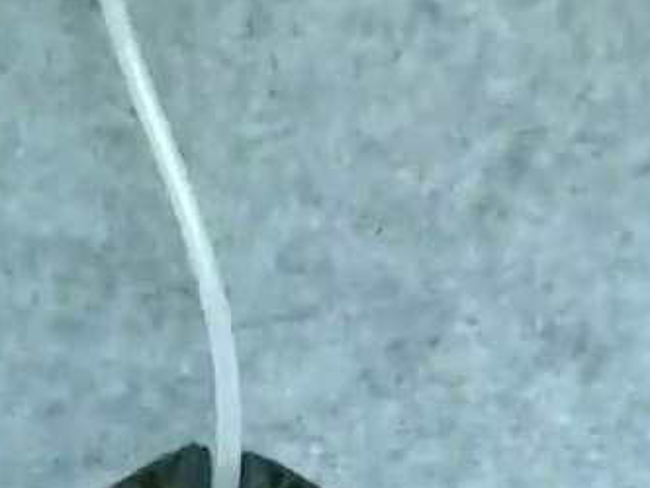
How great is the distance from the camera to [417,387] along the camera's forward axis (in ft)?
0.42

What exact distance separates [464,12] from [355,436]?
64 millimetres

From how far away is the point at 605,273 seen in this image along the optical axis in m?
0.13

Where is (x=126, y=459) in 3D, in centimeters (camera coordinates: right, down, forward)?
(-2.9, 3.1, 12.4)

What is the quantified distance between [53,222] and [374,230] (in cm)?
4.6

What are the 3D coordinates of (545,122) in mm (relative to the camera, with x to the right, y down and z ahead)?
(32, -18, 133)

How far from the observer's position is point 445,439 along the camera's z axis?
0.13 meters

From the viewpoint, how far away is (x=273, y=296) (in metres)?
0.13

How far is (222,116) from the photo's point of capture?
129 millimetres

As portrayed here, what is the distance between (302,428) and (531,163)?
0.168 ft

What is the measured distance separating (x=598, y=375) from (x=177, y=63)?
3.01 inches

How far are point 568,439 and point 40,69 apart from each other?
0.09 metres

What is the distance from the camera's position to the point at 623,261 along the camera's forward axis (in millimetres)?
132

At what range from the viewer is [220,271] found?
0.13 meters

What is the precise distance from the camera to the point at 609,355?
131 millimetres

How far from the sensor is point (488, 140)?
0.13 meters

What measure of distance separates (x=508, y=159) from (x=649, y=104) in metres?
0.02

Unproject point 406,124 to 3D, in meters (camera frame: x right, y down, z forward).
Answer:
(0.012, -0.017, 0.131)
